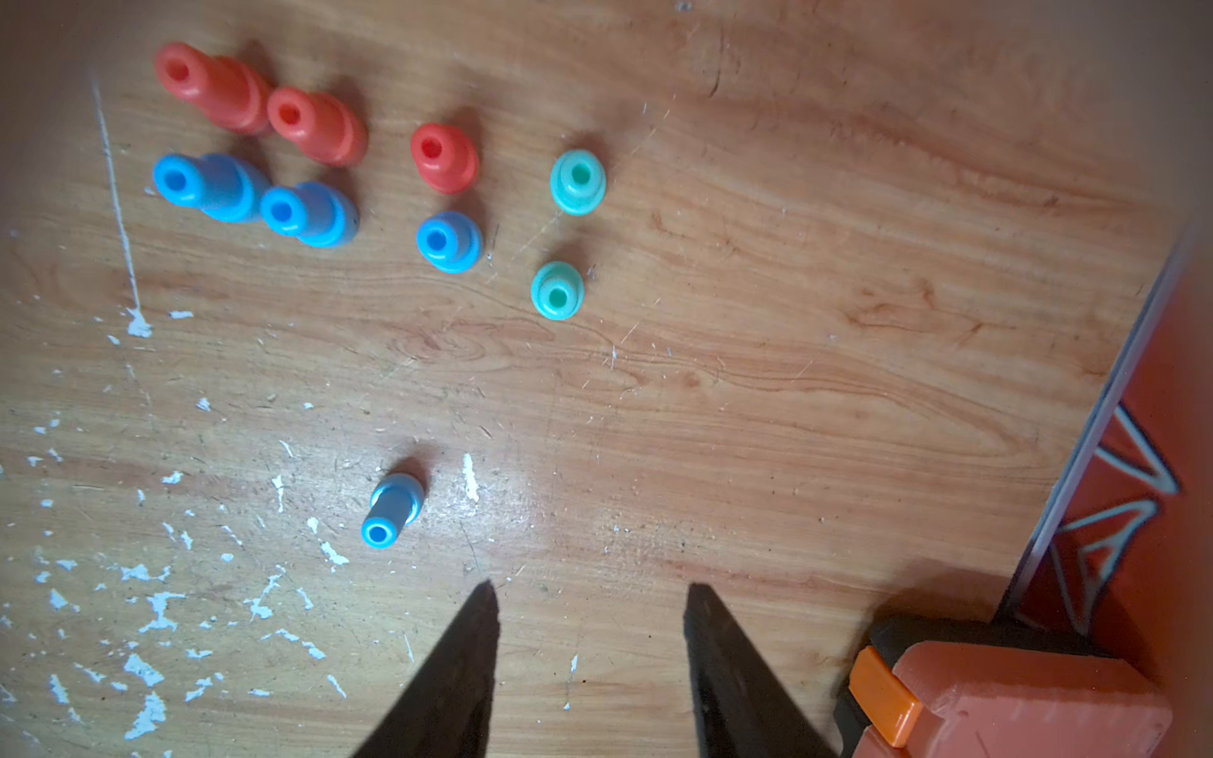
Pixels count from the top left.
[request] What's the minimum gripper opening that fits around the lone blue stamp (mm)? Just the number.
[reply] 23
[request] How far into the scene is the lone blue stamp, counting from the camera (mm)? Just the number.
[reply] 212
